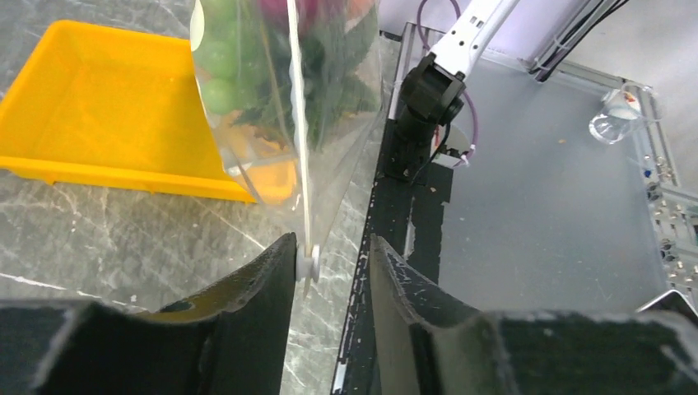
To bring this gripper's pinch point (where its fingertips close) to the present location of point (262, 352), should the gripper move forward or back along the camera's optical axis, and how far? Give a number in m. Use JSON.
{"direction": "back", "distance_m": 0.060}

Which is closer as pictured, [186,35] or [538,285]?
[538,285]

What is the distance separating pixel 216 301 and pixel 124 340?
0.041 metres

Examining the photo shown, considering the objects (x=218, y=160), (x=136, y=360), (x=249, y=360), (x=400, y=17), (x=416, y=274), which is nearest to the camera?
(x=136, y=360)

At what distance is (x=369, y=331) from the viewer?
0.453 metres

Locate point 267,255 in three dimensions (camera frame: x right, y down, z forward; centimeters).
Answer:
(-2.6, 1.8, 11.6)

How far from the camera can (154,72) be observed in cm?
56.9

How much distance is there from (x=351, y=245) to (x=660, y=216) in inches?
22.75

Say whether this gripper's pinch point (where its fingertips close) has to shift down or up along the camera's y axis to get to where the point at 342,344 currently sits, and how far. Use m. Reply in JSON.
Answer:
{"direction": "down", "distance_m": 0.163}

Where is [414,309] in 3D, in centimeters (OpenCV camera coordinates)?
(1.4, 2.3, 7.5)

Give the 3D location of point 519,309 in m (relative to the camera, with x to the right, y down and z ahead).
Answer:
(0.244, 0.157, 0.502)

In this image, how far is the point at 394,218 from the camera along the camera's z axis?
20.92 inches

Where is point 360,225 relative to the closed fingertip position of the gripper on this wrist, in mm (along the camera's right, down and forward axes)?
(25, 19, 370)

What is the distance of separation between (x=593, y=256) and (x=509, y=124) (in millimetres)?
269

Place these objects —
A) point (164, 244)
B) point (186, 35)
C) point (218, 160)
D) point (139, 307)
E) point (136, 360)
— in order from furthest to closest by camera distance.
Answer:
point (186, 35), point (218, 160), point (164, 244), point (139, 307), point (136, 360)

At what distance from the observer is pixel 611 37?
33.29 inches

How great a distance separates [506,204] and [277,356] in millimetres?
553

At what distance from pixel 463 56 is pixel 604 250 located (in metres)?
0.404

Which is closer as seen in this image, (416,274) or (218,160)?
(416,274)

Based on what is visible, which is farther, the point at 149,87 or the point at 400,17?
the point at 400,17

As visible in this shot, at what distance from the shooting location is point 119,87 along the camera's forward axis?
54.6cm

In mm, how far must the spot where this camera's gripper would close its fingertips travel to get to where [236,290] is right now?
66

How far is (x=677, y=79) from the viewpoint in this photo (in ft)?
3.064

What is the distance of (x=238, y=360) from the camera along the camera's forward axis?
69mm

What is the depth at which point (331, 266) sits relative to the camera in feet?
1.586

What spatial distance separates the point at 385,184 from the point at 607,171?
17.53 inches

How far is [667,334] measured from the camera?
0.107ft
